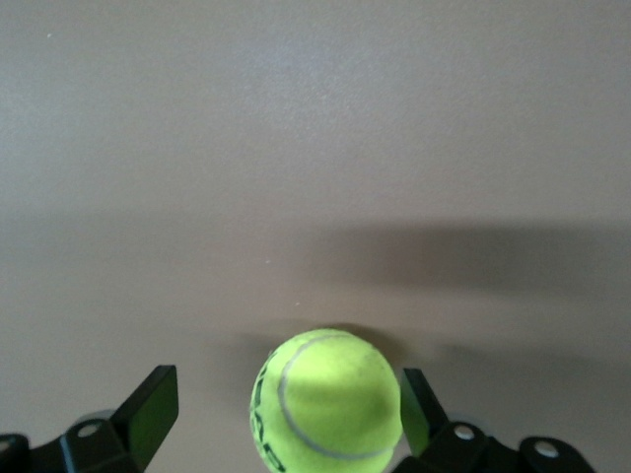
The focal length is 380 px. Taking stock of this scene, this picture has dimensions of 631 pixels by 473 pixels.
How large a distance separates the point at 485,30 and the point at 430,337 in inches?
5.32

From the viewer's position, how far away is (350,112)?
0.171 meters

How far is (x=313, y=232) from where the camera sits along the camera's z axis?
184 mm

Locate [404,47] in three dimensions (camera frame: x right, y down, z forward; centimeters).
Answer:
(3.7, -8.1, 16.1)

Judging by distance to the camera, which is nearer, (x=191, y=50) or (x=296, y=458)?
(x=296, y=458)

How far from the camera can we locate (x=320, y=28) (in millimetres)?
167

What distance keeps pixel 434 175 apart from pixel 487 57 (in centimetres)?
5.2

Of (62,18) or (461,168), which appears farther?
(62,18)

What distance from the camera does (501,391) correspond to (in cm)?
17.7

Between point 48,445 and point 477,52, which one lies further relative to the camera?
point 477,52

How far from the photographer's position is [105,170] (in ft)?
0.666

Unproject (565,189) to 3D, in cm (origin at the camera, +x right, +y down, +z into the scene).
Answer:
(10.3, -2.0, 15.7)

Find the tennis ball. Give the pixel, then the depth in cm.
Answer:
(327, 402), 15.8 cm

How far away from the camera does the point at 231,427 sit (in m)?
0.214

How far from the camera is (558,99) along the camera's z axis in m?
0.152

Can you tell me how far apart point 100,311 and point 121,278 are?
0.088 feet

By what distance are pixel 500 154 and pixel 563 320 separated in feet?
0.257

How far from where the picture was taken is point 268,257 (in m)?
0.191
